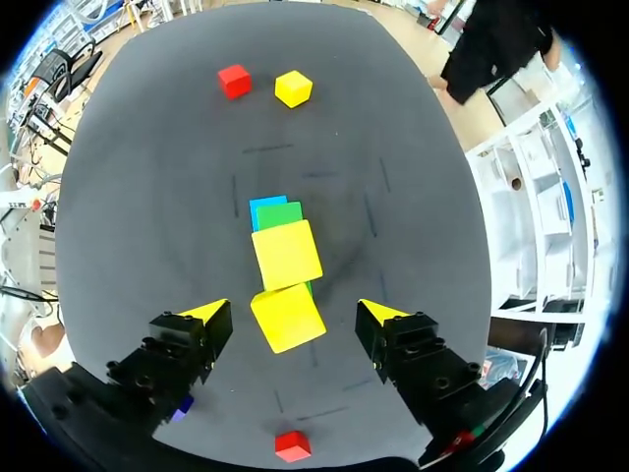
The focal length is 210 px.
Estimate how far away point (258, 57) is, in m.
0.23
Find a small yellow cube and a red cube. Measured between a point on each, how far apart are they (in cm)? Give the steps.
Small yellow cube: pixel (285, 248), depth ≈ 10.2 cm
Red cube: pixel (234, 79), depth ≈ 18.3 cm
Offset in the image plane ≈ 19.3 cm
Depth offset = 18.3 - 10.2 = 8.1 cm
Total distance = √(offset in the image plane² + depth offset²) = √(19.3² + 8.1²) = 20.9 cm
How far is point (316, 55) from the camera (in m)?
0.24
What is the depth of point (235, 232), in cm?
18.8
